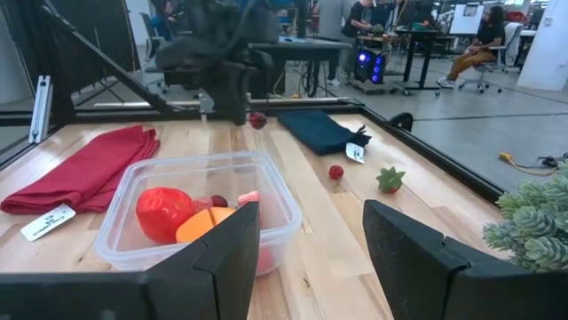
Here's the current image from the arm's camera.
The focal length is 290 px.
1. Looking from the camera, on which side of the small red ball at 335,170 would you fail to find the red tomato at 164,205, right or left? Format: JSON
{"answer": "right"}
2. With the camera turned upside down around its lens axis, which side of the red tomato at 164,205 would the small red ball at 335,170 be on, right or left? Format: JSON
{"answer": "left"}
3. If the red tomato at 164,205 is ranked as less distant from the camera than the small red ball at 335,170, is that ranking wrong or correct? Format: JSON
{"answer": "correct"}
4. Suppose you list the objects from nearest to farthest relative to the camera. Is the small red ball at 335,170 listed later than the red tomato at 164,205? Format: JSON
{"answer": "yes"}
